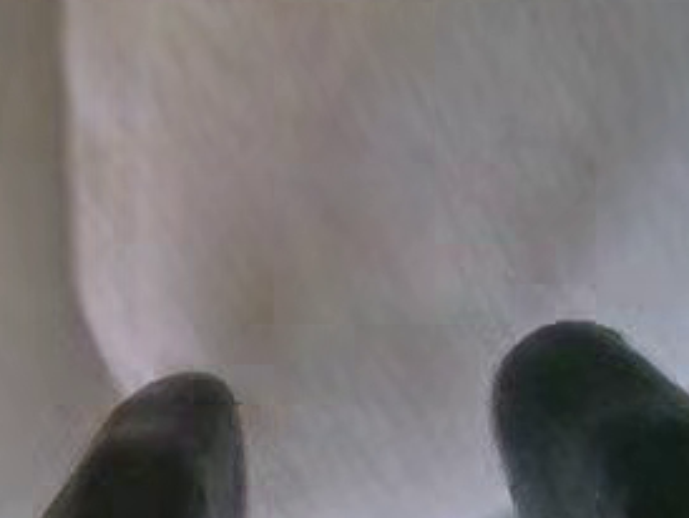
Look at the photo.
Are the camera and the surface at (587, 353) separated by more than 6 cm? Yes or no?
yes

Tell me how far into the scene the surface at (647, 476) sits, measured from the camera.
7.2 cm

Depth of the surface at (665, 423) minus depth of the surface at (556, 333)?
-2.4 cm

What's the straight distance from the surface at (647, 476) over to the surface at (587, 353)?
2.4 cm

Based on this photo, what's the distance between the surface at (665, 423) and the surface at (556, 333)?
2.5 cm

